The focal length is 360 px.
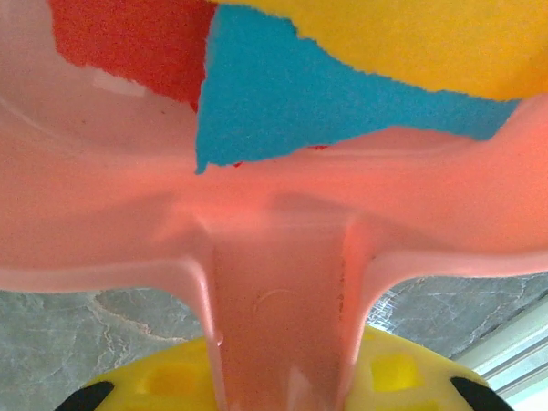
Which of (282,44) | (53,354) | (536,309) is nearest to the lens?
(282,44)

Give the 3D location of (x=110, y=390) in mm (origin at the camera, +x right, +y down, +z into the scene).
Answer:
(-29, 33, 64)

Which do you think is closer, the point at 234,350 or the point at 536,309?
the point at 234,350

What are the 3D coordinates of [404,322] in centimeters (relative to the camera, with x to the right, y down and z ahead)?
(5.5, 4.9, 15.1)

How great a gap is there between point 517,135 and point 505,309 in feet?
0.380

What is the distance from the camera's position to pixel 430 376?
0.065 meters

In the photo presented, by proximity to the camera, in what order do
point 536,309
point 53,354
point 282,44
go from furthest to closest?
point 536,309 > point 53,354 > point 282,44

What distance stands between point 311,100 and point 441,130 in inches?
1.12

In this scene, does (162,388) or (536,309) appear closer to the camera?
(162,388)

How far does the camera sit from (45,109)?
7.3 cm

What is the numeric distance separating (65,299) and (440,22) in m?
0.125

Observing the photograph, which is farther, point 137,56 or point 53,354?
point 53,354

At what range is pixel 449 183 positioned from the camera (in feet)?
0.235

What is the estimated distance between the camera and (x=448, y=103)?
0.069m

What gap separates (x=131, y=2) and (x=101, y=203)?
3.6cm

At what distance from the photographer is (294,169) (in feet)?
0.238

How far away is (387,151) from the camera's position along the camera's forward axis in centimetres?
7.5

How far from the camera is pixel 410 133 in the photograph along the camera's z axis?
7.4 centimetres

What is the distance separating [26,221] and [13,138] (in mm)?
21

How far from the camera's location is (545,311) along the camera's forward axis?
0.163 meters

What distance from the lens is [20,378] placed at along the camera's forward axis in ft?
0.457

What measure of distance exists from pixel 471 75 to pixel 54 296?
0.127m

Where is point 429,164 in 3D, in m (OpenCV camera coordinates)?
(0.033, -0.009, 0.074)
